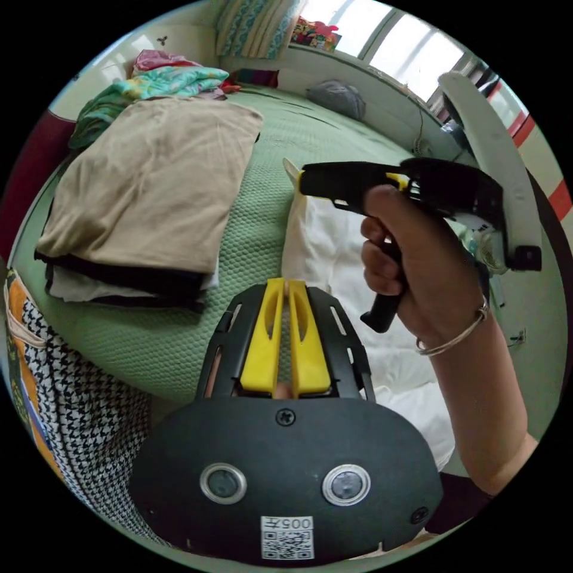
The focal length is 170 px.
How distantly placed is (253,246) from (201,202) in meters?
0.081

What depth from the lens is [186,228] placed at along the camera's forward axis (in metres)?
0.130

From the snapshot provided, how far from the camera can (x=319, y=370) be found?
0.068 m

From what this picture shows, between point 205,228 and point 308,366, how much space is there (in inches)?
5.69

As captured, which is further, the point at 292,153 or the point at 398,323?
the point at 292,153

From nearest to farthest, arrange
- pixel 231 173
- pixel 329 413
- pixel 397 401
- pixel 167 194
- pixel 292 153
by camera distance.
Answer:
pixel 329 413 → pixel 167 194 → pixel 231 173 → pixel 397 401 → pixel 292 153

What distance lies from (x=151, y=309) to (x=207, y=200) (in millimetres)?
134

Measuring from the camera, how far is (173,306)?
5.84 inches

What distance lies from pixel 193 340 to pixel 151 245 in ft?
0.342

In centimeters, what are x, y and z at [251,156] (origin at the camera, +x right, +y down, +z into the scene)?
(-7.1, -24.9, 24.5)

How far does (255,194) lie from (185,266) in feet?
0.510

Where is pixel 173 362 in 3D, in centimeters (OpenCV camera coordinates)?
(-12.8, 7.8, 14.7)

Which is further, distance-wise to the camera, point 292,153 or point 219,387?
point 292,153

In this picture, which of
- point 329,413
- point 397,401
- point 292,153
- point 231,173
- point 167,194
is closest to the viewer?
point 329,413

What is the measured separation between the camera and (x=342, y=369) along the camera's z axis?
2.68 inches

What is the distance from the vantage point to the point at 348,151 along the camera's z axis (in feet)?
1.228

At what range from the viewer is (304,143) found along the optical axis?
1.033ft

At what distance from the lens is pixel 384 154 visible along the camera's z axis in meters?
0.512

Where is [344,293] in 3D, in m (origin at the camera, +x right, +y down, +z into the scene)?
(0.075, 0.003, 0.223)

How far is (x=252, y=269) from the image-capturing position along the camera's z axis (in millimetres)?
194

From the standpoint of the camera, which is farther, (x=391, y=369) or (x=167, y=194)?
(x=391, y=369)

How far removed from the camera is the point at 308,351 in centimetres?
7.6

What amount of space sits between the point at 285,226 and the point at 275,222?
15 millimetres
